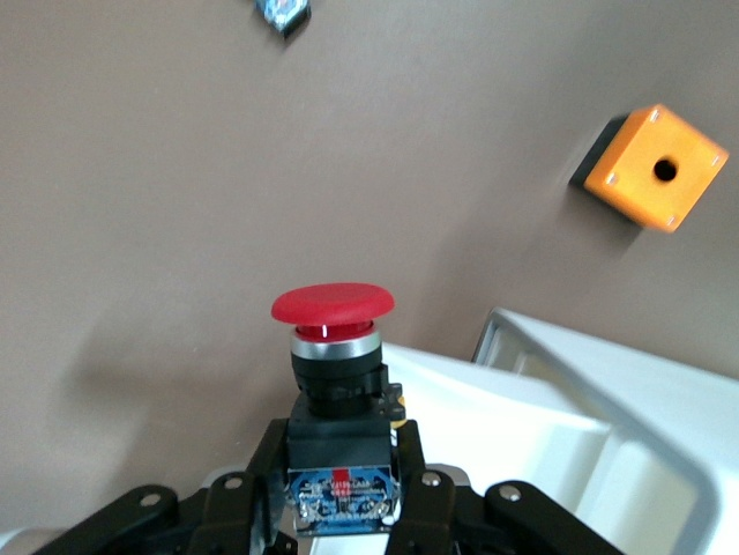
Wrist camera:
Operator: Quick one: pixel (164, 197) nearer the lens than pixel (649, 427)? Write 1 for yes and 0 for no.
Robot: 0
